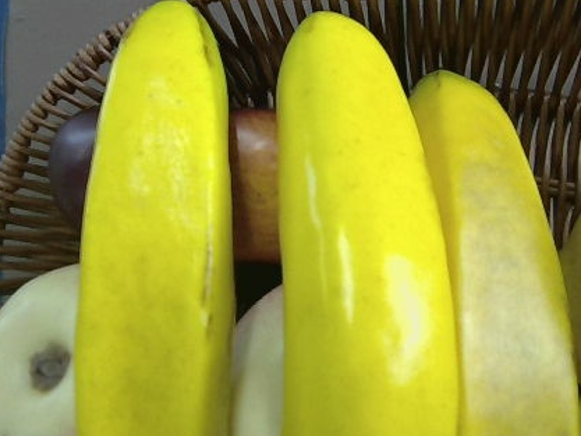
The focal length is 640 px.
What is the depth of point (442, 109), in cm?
18.1
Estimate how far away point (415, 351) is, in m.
0.129
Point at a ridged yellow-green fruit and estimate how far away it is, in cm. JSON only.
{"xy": [155, 326], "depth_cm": 14.6}
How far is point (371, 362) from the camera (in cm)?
12.7
